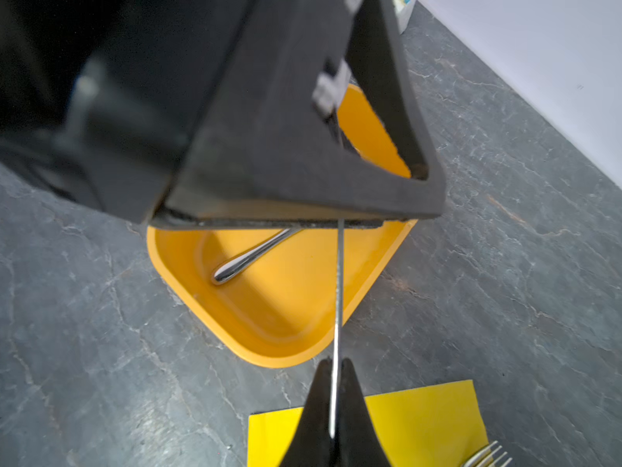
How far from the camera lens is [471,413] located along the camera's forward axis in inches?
8.90

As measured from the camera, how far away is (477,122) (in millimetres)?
360

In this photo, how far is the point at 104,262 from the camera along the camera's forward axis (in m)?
0.255

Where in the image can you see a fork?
(486, 456)

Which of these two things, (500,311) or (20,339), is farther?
(500,311)

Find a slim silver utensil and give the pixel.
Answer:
(339, 293)

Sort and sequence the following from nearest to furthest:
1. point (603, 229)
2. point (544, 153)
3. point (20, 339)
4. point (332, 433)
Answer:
point (332, 433)
point (20, 339)
point (603, 229)
point (544, 153)

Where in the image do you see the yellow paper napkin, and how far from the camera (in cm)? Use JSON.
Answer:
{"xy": [420, 420], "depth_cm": 22.2}

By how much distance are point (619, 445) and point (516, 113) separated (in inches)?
15.26

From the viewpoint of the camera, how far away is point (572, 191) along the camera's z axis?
327 mm

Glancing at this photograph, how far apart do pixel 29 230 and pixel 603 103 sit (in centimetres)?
69.5

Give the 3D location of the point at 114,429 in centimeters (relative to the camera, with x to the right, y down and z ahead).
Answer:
(-14.4, 13.5, 21.2)

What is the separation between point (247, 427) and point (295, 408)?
179 mm

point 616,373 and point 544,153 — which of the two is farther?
point 544,153

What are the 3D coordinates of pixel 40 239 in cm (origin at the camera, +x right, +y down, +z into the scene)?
(-24.3, 0.5, 25.9)

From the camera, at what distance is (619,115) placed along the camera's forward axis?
0.323 m

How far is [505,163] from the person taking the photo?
0.335 metres

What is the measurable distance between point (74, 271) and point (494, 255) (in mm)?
420

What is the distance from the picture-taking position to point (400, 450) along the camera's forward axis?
21.4cm

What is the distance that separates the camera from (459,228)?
0.294 metres
